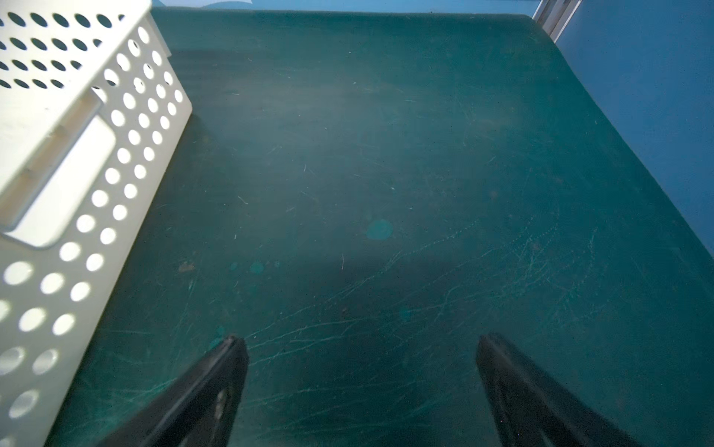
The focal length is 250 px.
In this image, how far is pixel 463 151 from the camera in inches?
9.05

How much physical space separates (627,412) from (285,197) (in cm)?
24.4

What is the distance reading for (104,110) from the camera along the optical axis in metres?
0.138

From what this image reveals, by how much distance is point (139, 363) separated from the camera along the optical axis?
13.7 centimetres

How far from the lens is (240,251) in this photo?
0.171m

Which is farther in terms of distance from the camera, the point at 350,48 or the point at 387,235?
the point at 350,48

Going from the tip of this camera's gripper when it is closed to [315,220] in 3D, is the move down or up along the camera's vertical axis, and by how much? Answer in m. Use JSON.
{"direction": "up", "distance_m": 0.046}

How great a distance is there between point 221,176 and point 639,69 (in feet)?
1.342

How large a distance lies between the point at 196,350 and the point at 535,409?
0.159m

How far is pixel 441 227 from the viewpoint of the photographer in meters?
0.190

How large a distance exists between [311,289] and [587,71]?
0.400 meters

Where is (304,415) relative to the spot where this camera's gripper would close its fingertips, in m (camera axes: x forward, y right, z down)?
(0.036, -0.028, 0.048)

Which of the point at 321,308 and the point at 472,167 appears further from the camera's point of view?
the point at 472,167

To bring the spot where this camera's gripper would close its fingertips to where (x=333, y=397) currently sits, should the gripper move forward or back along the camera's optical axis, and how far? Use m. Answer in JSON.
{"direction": "forward", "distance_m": 0.040}

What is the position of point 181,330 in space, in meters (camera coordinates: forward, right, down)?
(0.146, -0.102, 0.063)

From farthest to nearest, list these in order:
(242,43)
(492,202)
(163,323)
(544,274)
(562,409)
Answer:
(242,43) → (492,202) → (544,274) → (163,323) → (562,409)

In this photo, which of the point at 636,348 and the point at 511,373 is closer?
the point at 511,373

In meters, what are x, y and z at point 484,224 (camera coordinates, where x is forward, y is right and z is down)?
(0.194, 0.100, 0.007)

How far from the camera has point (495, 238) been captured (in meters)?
0.189

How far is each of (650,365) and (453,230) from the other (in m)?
0.137

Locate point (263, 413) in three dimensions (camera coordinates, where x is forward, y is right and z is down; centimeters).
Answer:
(13.1, -4.9, 9.7)

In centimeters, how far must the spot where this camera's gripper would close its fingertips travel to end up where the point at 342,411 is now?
6.1

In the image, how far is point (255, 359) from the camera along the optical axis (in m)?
0.142

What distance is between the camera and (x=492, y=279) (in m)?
0.174

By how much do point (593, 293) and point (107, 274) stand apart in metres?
0.309

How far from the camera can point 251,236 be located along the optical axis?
17.6 centimetres

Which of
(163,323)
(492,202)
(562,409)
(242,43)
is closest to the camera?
(562,409)
